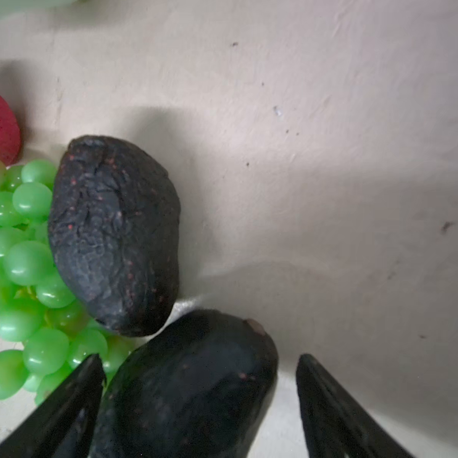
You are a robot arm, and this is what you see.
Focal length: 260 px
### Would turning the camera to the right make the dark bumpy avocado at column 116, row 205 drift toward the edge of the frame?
yes

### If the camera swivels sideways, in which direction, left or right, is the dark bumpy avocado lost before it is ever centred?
right

